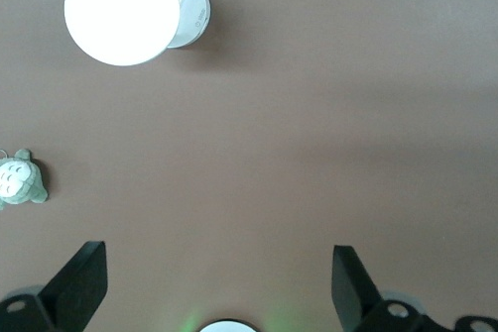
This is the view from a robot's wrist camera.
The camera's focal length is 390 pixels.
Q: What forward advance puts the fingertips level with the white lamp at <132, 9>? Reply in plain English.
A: The approach depth from the fingertips to the white lamp at <132, 9> is about 0.244m.
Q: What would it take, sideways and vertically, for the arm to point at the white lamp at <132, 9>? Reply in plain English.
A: Along its own axes, the gripper should go toward the white lamp at <132, 9> by 0.105m to the left and 0.157m up.
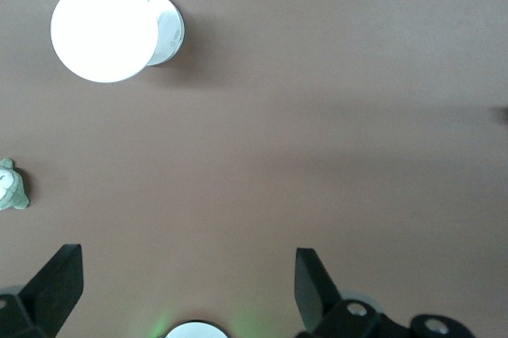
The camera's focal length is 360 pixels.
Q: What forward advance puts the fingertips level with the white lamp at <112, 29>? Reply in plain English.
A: The approach depth from the fingertips to the white lamp at <112, 29> is about 0.248m.
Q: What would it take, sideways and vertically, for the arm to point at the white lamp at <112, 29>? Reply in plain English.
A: Along its own axes, the gripper should go toward the white lamp at <112, 29> by 0.100m to the left and 0.154m up.
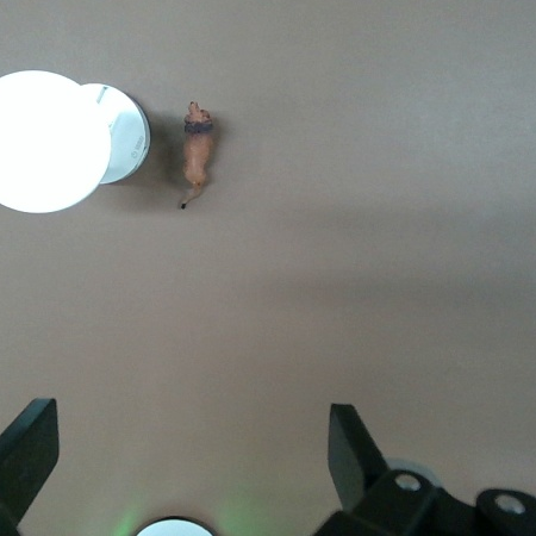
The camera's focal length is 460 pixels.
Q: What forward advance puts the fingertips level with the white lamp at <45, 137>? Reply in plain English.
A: The approach depth from the fingertips to the white lamp at <45, 137> is about 0.219m.
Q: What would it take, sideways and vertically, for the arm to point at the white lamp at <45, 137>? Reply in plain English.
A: Along its own axes, the gripper should go toward the white lamp at <45, 137> by 0.133m to the left and 0.138m up.
